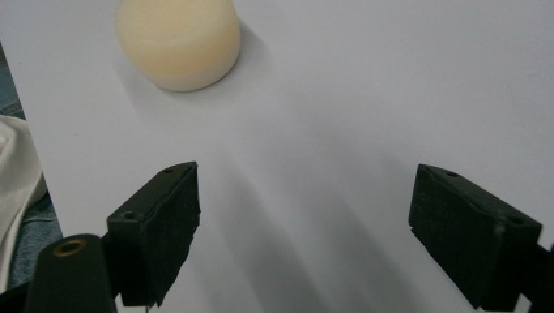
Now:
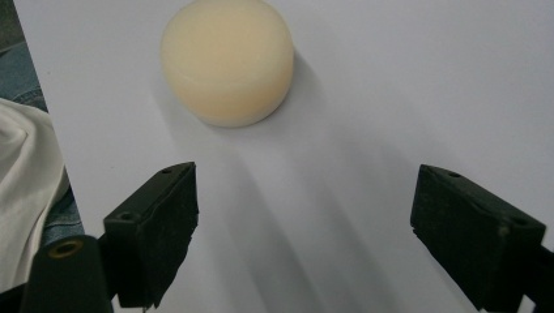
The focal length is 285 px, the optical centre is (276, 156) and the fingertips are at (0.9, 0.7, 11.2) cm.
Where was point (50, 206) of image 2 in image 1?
[27, 204]
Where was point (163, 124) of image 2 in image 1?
[127, 98]
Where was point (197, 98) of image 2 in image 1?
[150, 58]
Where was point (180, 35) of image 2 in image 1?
[133, 7]
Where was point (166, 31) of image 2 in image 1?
[121, 6]
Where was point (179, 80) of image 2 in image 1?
[132, 42]
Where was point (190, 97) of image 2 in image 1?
[143, 58]
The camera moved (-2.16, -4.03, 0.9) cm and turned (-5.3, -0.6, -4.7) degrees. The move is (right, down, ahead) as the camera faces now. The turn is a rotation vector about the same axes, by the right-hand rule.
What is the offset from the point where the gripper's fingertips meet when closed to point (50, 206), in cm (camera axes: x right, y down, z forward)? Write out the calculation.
Same point in image 1: (27, 204)
Lens distortion: small
With the camera's turn undone = (27, 204) rotated by (5.3, 0.6, 4.7) degrees = (32, 157)
Shift in y = 157 - 206 = -49 px
Pixels from centre = 157 - 156 = 1 px
Depth = (focal length × move down - pixels from centre × move ahead) / shift = (285 × (-4.03) - 1 × 0.9) / (-49) = (-1148.55 - 0.9) / (-49) = -1149.45 / (-49) = 23.5 cm
Right of the camera ≈ -18.9 cm
Down from the camera ≈ 4.2 cm
From the fingertips = (right, down, depth) - fingertips = (-18.9, 4.2, 23.5) - (0.9, 0.7, 11.2) = (-19.8, 3.5, 12.3) cm
Between the fingers? no
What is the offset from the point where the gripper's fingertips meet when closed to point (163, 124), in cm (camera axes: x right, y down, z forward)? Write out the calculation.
Same point in image 1: (127, 98)
Lens distortion: small
With the camera's turn undone = (127, 98) rotated by (5.3, 0.6, 4.7) degrees = (133, 58)
Shift in y = 58 - 124 = -66 px
Pixels from centre = 58 - 156 = -98 px
Depth = (focal length × move down - pixels from centre × move ahead) / shift = (285 × (-4.03) - (-98) × 0.9) / (-66) = (-1148.55 - (-88.2)) / (-66) = -1060.35 / (-66) = 16.1 cm
Right of the camera = (x - centre x) × depth / focal length = (163 - 276) × 16.1 / 285 = -6.4 cm
Down from the camera = (y - centre y) × depth / focal length = (124 - 156) × 16.1 / 285 = -1.8 cm
From the fingertips = (right, down, depth) - fingertips = (-6.4, -1.8, 16.1) - (0.9, 0.7, 11.2) = (-7.3, -2.5, 4.9) cm
Between the fingers? no
